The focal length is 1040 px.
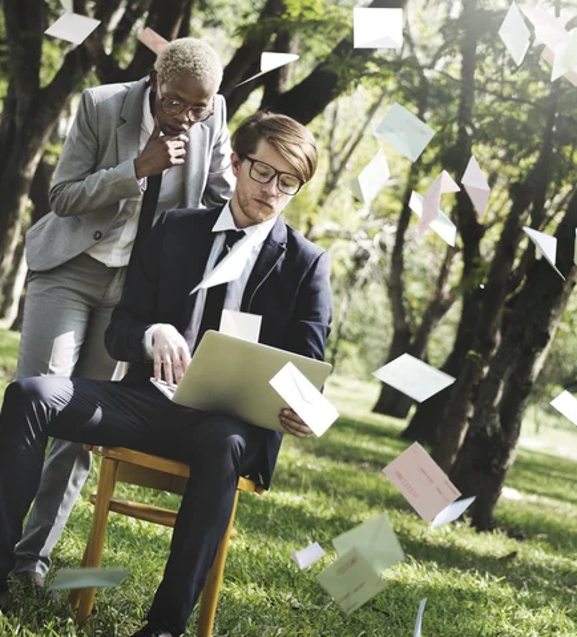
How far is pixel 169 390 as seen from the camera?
122 inches

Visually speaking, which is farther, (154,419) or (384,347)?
(384,347)

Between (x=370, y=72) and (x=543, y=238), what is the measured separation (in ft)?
13.9

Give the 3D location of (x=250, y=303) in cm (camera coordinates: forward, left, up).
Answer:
(332, 12, 5)

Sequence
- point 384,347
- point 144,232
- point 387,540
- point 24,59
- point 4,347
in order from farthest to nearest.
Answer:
point 384,347 → point 4,347 → point 24,59 → point 144,232 → point 387,540

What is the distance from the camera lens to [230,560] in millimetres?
4671

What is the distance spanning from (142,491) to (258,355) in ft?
11.1

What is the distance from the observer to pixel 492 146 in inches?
350

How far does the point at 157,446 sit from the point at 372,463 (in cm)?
787

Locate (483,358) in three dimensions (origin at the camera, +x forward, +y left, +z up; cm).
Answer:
(900, -168, -34)

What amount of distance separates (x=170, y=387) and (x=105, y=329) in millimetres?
598

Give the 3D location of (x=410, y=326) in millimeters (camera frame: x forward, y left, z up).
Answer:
(18846, -2195, -144)

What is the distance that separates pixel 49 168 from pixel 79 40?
29.9 feet

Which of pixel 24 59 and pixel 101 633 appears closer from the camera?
pixel 101 633

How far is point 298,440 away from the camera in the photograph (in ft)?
38.9

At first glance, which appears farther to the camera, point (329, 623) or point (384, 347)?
point (384, 347)

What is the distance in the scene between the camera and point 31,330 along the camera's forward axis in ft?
11.7

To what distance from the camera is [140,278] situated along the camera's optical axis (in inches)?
132

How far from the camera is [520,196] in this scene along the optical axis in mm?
10177

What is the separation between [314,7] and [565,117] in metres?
2.03

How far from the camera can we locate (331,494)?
7750 mm

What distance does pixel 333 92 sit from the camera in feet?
28.4

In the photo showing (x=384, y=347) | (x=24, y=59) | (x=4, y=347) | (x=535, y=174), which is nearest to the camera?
(x=535, y=174)
